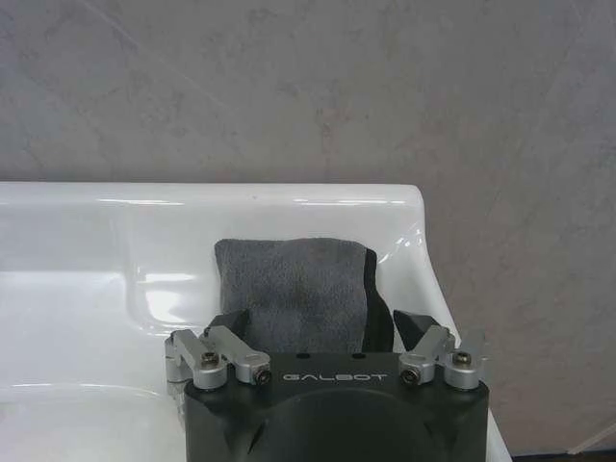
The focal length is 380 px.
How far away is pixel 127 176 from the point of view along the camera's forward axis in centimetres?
27.6

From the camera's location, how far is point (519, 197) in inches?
12.88

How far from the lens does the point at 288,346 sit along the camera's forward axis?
201 millimetres

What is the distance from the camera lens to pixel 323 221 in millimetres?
272

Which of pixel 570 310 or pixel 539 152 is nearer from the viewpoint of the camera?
pixel 539 152

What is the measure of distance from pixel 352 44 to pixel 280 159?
0.300ft

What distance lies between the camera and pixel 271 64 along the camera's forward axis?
23.2cm

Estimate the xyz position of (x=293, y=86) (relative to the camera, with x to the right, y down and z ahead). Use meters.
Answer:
(-0.006, -0.095, 0.242)

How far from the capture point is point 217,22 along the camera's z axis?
8.40 inches

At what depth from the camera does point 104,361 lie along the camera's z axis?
0.25m

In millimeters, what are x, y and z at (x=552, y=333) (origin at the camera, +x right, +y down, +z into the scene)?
(331, 133, 488)

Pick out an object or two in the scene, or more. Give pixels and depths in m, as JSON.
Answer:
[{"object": "towel", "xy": [294, 283], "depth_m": 0.224}]

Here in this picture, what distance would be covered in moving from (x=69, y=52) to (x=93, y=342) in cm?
18.5

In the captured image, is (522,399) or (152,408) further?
(522,399)

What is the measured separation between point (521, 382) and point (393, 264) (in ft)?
1.52

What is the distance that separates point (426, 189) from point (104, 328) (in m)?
0.27

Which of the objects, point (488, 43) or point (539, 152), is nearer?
point (488, 43)

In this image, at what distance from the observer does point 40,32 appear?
0.685 ft
